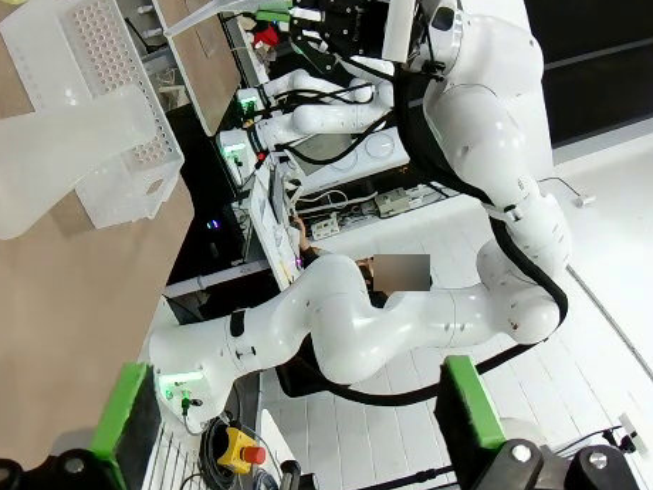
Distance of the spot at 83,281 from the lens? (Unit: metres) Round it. 0.50 m.
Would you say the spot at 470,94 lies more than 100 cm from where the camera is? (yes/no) No.
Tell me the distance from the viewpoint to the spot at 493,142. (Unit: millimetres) 560 mm.
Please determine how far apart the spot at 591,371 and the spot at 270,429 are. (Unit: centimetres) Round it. 241 cm.
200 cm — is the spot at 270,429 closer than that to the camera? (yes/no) Yes.
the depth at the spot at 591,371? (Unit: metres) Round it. 2.83 m.
